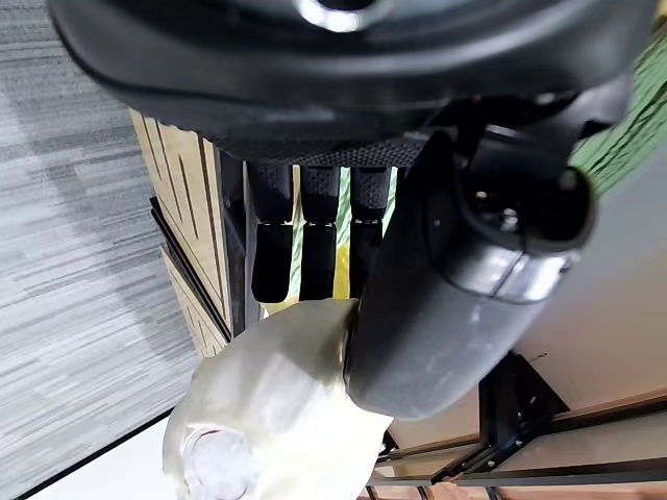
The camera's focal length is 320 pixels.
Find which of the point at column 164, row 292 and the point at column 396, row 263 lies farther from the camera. the point at column 164, row 292
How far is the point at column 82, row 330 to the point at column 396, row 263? 1593 mm
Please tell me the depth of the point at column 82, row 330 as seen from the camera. 1234 mm
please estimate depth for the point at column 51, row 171 758 mm
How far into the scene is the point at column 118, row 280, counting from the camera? 1151 mm
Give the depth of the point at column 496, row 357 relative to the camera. 69 mm
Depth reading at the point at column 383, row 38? 43 mm
